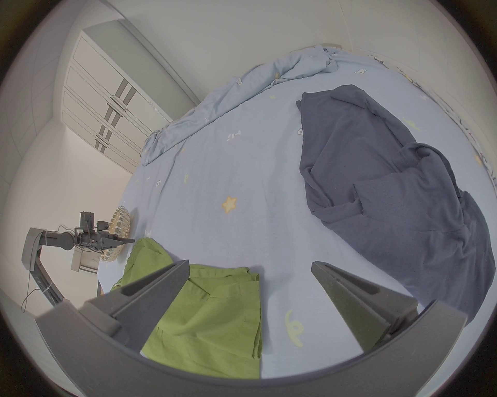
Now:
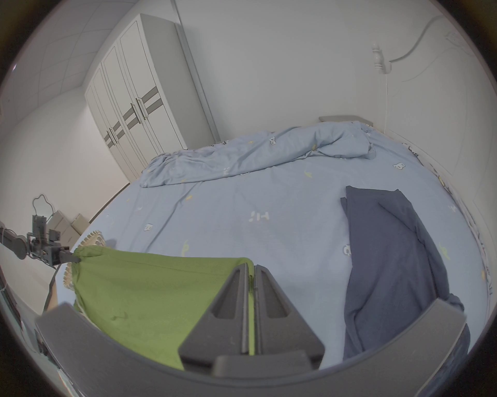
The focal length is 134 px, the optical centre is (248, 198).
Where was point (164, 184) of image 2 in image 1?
[161, 153]
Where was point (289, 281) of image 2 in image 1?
[256, 162]
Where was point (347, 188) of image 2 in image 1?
[303, 94]
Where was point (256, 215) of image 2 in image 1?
[232, 135]
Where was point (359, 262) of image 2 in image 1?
[310, 134]
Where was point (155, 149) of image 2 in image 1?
[145, 133]
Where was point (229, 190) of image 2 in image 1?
[212, 130]
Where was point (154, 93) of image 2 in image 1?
[125, 85]
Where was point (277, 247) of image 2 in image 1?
[247, 146]
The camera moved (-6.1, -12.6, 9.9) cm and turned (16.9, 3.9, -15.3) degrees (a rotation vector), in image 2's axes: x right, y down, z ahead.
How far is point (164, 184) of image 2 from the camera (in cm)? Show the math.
Same point in image 1: (161, 153)
Lens distortion: too large to triangulate
Estimated depth: about 66.4 cm
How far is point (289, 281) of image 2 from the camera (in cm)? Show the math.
Same point in image 1: (256, 162)
Lens distortion: too large to triangulate
Estimated depth: about 19.4 cm
